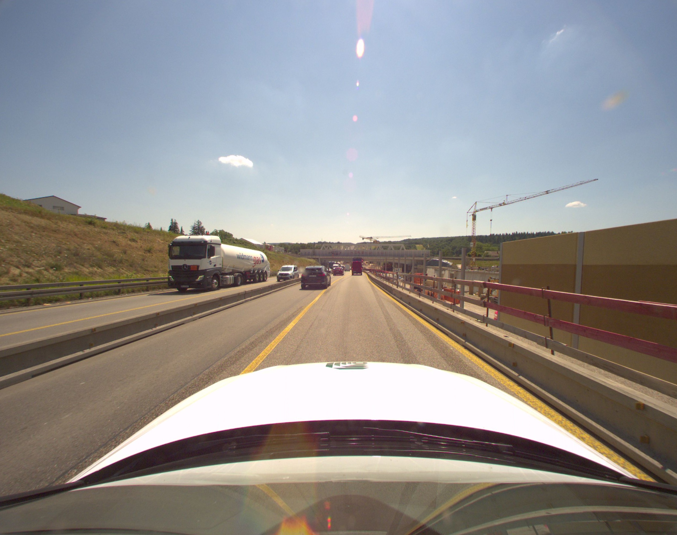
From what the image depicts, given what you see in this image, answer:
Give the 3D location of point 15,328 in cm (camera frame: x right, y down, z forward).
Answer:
(-865, 162, 669)

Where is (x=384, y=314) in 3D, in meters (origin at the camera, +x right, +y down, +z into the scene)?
(1.31, 1.52, 8.11)

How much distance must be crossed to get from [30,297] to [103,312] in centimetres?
411

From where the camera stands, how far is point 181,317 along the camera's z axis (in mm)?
7019

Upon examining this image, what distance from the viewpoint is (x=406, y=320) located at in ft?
23.5

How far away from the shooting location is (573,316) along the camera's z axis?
10.0 metres

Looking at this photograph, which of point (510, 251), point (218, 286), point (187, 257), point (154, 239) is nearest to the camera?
point (510, 251)

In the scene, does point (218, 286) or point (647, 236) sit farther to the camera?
point (218, 286)

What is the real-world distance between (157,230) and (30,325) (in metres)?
30.4

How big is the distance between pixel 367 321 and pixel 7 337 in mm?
8466

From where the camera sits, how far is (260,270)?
90.0 feet

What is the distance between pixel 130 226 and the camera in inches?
1130

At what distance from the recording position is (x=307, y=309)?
914 cm

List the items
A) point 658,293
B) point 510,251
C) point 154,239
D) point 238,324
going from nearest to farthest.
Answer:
point 238,324 < point 658,293 < point 510,251 < point 154,239

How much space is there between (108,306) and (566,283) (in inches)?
745

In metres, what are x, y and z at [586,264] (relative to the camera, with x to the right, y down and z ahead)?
(9.08, -0.04, 9.46)

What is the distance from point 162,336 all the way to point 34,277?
50.6ft

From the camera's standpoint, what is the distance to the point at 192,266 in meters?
15.9

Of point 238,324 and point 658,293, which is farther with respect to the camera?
point 658,293

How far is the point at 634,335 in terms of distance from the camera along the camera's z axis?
25.8ft

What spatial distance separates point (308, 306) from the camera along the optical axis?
9.91 metres

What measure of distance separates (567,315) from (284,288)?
51.1 ft

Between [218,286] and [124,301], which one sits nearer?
[124,301]
